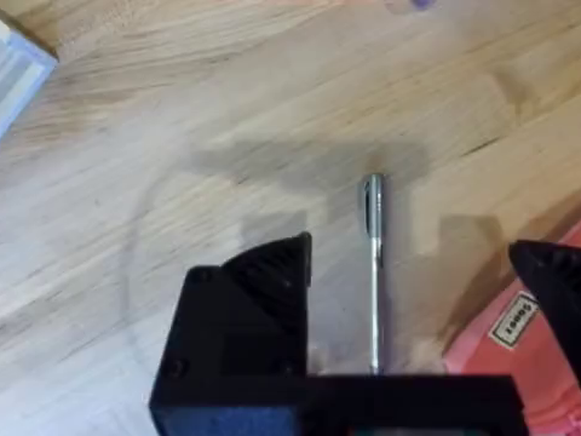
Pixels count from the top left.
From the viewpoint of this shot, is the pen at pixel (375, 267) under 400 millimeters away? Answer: Yes.
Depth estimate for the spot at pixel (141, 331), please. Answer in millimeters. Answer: 313 millimeters.
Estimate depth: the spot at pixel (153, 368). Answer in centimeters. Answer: 31.3 centimeters.
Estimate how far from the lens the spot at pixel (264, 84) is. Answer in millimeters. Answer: 318 millimeters.
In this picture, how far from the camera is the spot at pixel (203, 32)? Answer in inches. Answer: 12.6 inches.
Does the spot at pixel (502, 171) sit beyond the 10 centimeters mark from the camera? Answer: Yes.
